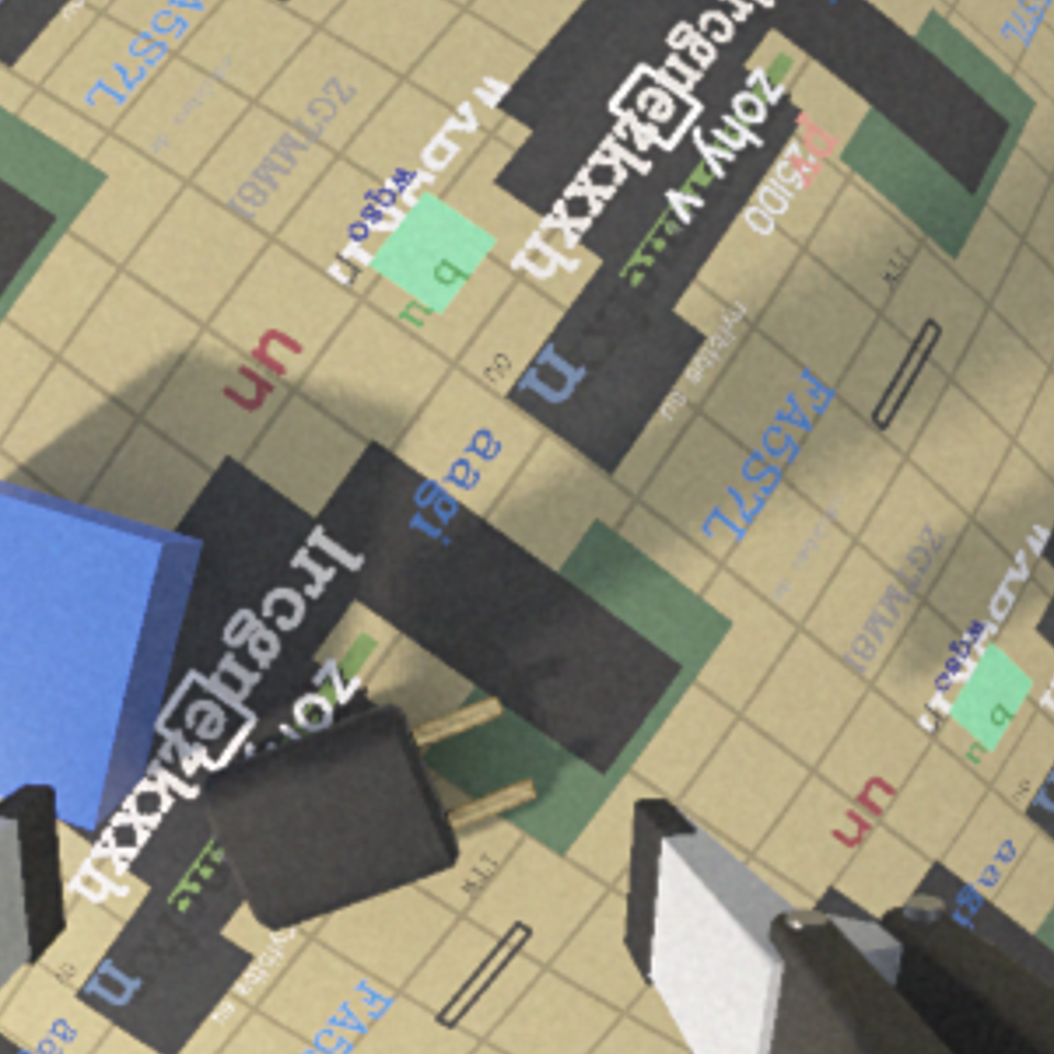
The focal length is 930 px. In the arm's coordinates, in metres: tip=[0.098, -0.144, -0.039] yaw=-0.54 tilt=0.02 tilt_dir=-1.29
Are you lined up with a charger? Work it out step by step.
Charger: at (344, 814)
Going straight down, the gripper lands at: (348, 816)
Error right in the image ≈ -0.001 m
Error up in the image ≈ 0.001 m
Image right, in the arm's axes = (cos(yaw), sin(yaw)) = (cos(-0.54), sin(-0.54)) = (0.858, -0.514)
Image up, in the arm's axes = (-sin(yaw), cos(yaw)) = (0.514, 0.858)
Move = error right × image right + error up × image up = -0.001 × (0.858, -0.514) + 0.001 × (0.514, 0.858) = (0.000, 0.001) m
Target = tip + move = (0.098, -0.144) + (0.000, 0.001) = (0.098, -0.143) m
Length of the move = √(0.000² + 0.001²) = 0.001 m
Lined up (within 0.02 m)? 0.001 < 0.02, so yes
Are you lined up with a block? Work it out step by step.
Block: at (33, 642)
Going straight down, the gripper lands at: (348, 816)
Error right in the image ≈ -0.057 m
Error up in the image ≈ 0.035 m
Image right, in the arm's axes = (cos(yaw), sin(yaw)) = (cos(-0.54), sin(-0.54)) = (0.858, -0.514)
Image up, in the arm's axes = (-sin(yaw), cos(yaw)) = (0.514, 0.858)
Move = error right × image right + error up × image up = -0.057 × (0.858, -0.514) + 0.035 × (0.514, 0.858) = (-0.031, 0.059) m
Target = tip + move = (0.098, -0.144) + (-0.031, 0.059) = (0.067, -0.085) m
Length of the move = √((-0.031)² + 0.059²) = 0.067 m
Lined up (within 0.02 m)? 0.067 ≥ 0.02, so no
